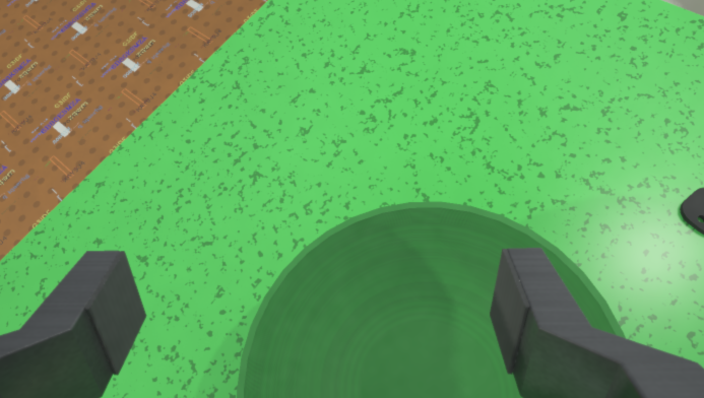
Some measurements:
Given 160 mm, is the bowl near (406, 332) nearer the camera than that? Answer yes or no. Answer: no
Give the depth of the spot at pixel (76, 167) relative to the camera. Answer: Looks like 1217 mm.
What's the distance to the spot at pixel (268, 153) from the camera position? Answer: Close to 306 mm.
